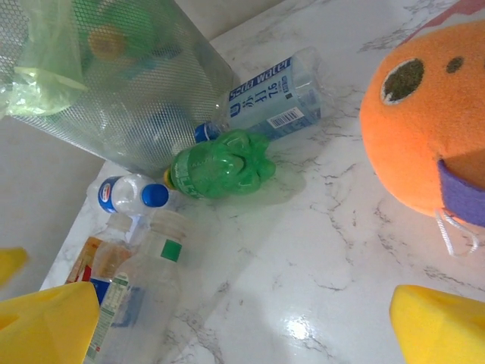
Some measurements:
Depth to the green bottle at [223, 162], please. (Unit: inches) 10.5
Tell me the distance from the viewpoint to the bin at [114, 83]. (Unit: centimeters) 29.1
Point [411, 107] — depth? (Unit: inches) 5.3
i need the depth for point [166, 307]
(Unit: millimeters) 310
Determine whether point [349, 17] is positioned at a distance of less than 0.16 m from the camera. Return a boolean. False
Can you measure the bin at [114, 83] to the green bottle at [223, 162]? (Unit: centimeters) 13.7
